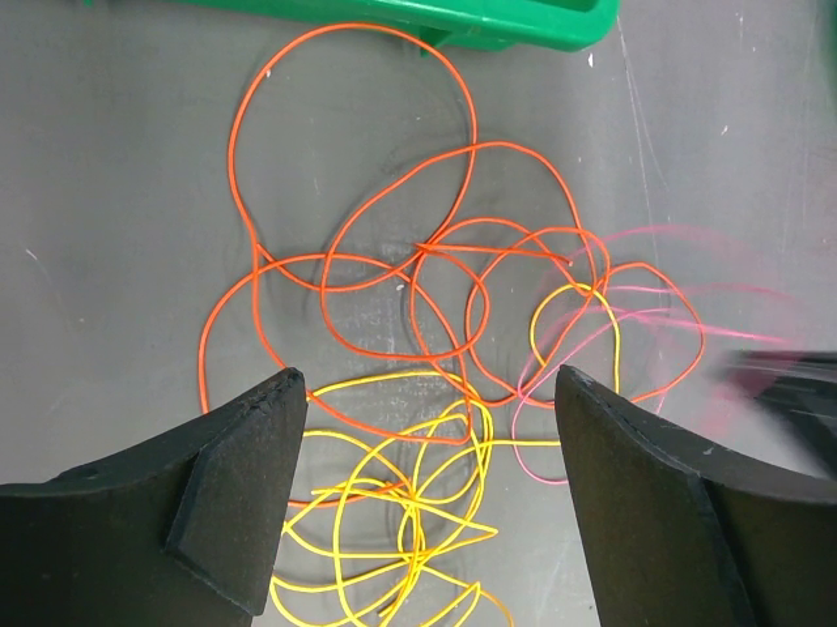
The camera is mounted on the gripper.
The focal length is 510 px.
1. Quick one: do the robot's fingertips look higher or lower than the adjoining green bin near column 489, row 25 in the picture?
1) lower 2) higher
1
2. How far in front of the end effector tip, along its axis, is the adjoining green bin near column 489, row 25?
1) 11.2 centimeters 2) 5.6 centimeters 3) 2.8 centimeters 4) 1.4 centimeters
1
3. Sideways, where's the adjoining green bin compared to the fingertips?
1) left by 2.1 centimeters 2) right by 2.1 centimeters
2
